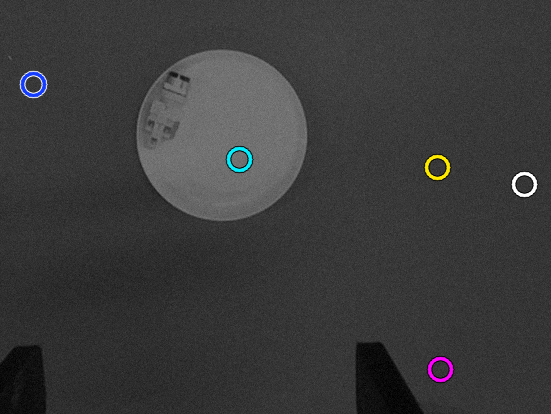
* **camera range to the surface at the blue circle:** 22.0 inches
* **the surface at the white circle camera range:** 24.1 inches
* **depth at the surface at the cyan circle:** 23.1 inches
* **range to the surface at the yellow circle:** 23.7 inches
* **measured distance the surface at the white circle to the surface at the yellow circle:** 3.9 inches
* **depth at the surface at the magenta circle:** 25.4 inches
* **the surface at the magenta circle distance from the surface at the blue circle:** 22.3 inches
